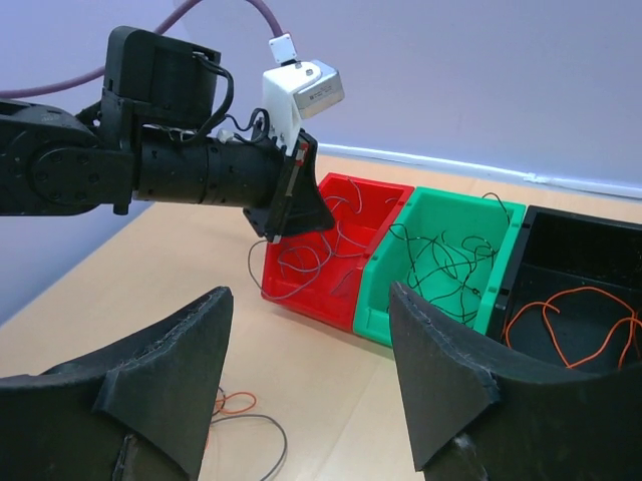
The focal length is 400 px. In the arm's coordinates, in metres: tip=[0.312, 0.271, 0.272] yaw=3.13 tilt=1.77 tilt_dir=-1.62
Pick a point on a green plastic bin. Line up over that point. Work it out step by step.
Green plastic bin: pixel (473, 229)
Spot straight below the gripper: below the picture
Offset right in the picture ≈ 0.138 m
Offset up in the picture ≈ 0.257 m
Picture right, in the arm's axes = (cos(yaw), sin(yaw)) = (cos(3.13), sin(3.13)) = (-1.000, 0.012)
Picture up, in the arm's axes = (-sin(yaw), cos(yaw)) = (-0.012, -1.000)
Move = offset right · picture right + offset up · picture up = 0.138 · (-1.000, 0.012) + 0.257 · (-0.012, -1.000) = (-0.141, -0.255) m
New position = tip + move = (0.312, 0.271) + (-0.141, -0.255) = (0.171, 0.016) m
Length of the move = √((-0.141)² + (-0.255)²) = 0.291 m
Lined up before moving (within 0.02 m)? 0.291 ≥ 0.02, so no
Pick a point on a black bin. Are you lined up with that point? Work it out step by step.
Black bin: pixel (565, 251)
Spot straight below the gripper: below the picture
Offset right in the picture ≈ 0.218 m
Offset up in the picture ≈ 0.211 m
Picture right, in the arm's axes = (cos(yaw), sin(yaw)) = (cos(3.13), sin(3.13)) = (-1.000, 0.012)
Picture up, in the arm's axes = (-sin(yaw), cos(yaw)) = (-0.012, -1.000)
Move = offset right · picture right + offset up · picture up = 0.218 · (-1.000, 0.012) + 0.211 · (-0.012, -1.000) = (-0.221, -0.208) m
New position = tip + move = (0.312, 0.271) + (-0.221, -0.208) = (0.091, 0.063) m
Length of the move = √((-0.221)² + (-0.208)²) = 0.303 m
Lined up (within 0.02 m)? 0.303 ≥ 0.02, so no
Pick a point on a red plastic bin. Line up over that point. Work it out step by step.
Red plastic bin: pixel (286, 265)
Spot straight below the gripper: below the picture
Offset right in the picture ≈ -0.081 m
Offset up in the picture ≈ 0.244 m
Picture right, in the arm's axes = (cos(yaw), sin(yaw)) = (cos(3.13), sin(3.13)) = (-1.000, 0.012)
Picture up, in the arm's axes = (-sin(yaw), cos(yaw)) = (-0.012, -1.000)
Move = offset right · picture right + offset up · picture up = -0.081 · (-1.000, 0.012) + 0.244 · (-0.012, -1.000) = (0.078, -0.245) m
New position = tip + move = (0.312, 0.271) + (0.078, -0.245) = (0.390, 0.026) m
Length of the move = √(0.078² + (-0.245)²) = 0.257 m
Lined up before moving (within 0.02 m)? 0.257 ≥ 0.02, so no
